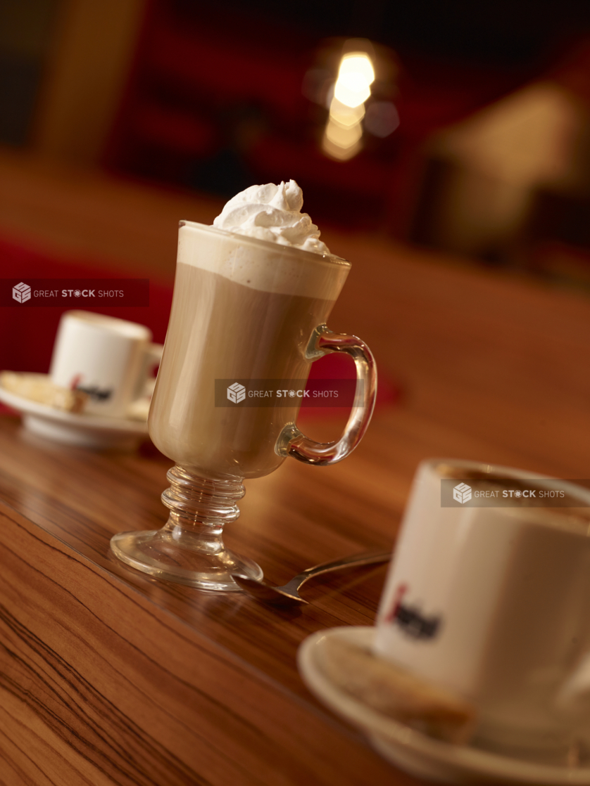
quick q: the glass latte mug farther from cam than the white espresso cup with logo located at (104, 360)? Nope
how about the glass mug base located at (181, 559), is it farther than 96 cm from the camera Nope
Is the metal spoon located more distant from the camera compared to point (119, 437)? Nope
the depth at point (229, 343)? Approximately 50.2 cm
